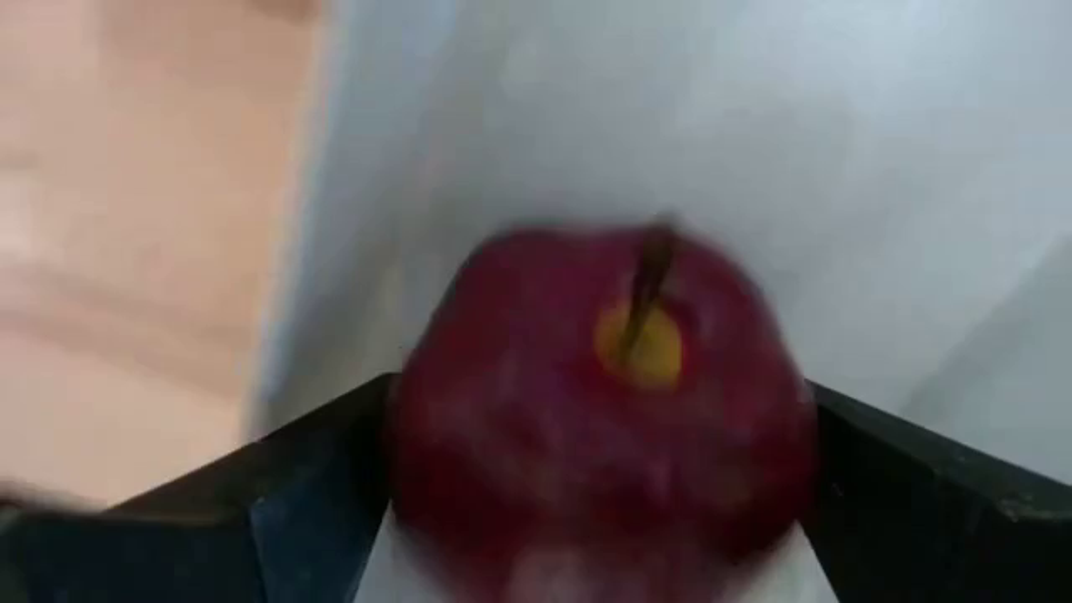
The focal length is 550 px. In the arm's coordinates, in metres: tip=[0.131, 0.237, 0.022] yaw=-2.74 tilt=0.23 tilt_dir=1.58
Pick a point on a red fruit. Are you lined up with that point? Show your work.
Red fruit: at (605, 411)
Going straight down, the gripper lands at: (588, 395)
Offset right in the image ≈ 0.001 m
Offset up in the image ≈ 0.020 m, ignoring height (the point only appears below the landing spot because of the viewpoint)
Image right, in the arm's axes = (cos(yaw), sin(yaw)) = (cos(-2.74), sin(-2.74)) = (-0.920, -0.391)
Image up, in the arm's axes = (-sin(yaw), cos(yaw)) = (0.391, -0.920)
Move = offset right * image right + offset up * image up = 0.001 * (-0.920, -0.391) + 0.020 * (0.391, -0.920) = (0.007, -0.019) m
Goal = tip + move = (0.131, 0.237) + (0.007, -0.019) = (0.138, 0.218) m
Distance to move = sqrt(0.007^2 + (-0.019)^2) = 0.02025 m
Lined up (within 0.02 m)? 0.02025 >= 0.02, so no
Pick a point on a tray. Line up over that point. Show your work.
Tray: at (501, 116)
Going straight down, the gripper lands at: (588, 395)
Offset right in the image ≈ -0.022 m
Offset up in the image ≈ 0.045 m
Image right, in the arm's axes = (cos(yaw), sin(yaw)) = (cos(-2.74), sin(-2.74)) = (-0.920, -0.391)
Image up, in the arm's axes = (-sin(yaw), cos(yaw)) = (0.391, -0.920)
Move = offset right * image right + offset up * image up = -0.022 * (-0.920, -0.391) + 0.045 * (0.391, -0.920) = (0.038, -0.033) m
Goal = tip + move = (0.131, 0.237) + (0.038, -0.033) = (0.169, 0.204) m
Distance to move = sqrt(0.038^2 + (-0.033)^2) = 0.050 m
Already lined up (within 0.02 m)? 0.050 >= 0.02, so no
